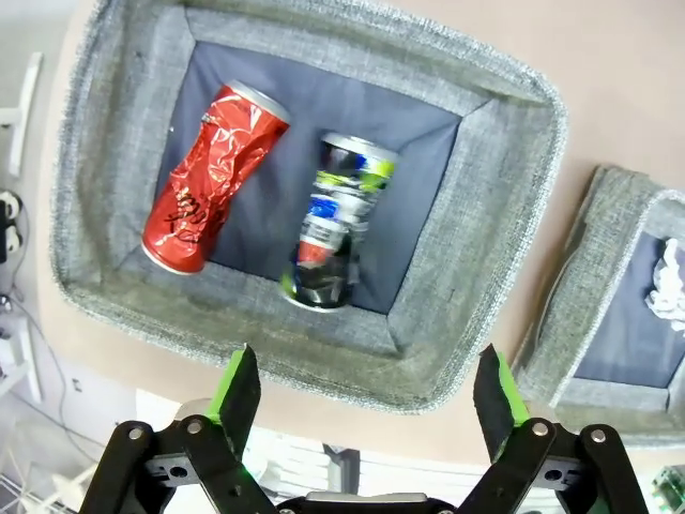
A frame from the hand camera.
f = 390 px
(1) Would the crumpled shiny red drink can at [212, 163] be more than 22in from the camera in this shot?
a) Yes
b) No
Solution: b
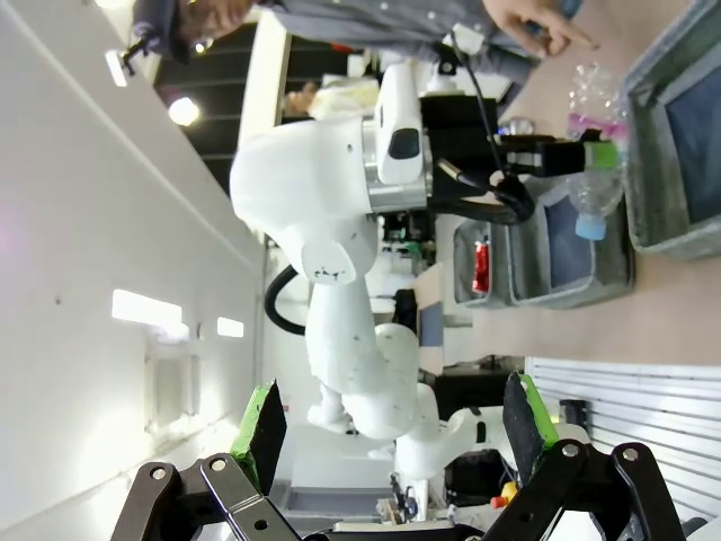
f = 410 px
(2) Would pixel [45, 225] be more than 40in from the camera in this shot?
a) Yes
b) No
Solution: a
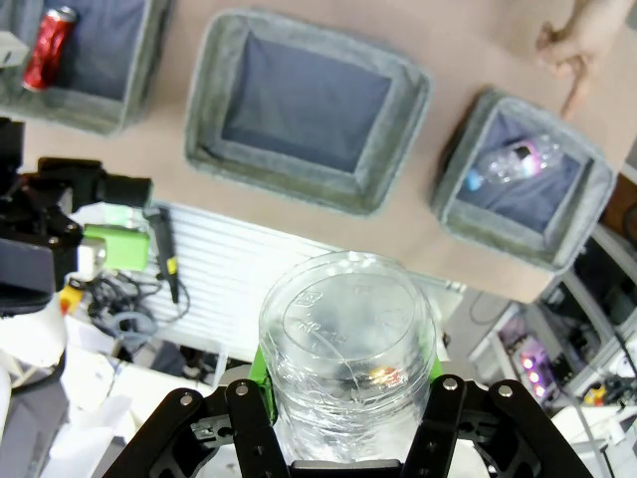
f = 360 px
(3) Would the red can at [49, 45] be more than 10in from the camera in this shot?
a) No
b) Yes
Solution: b
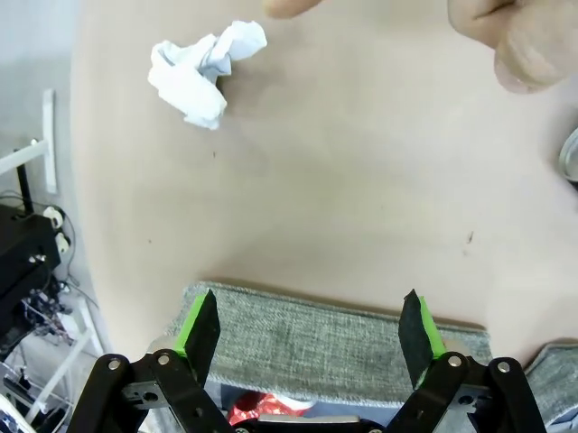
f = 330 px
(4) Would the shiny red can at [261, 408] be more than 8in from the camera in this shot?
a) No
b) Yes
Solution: b
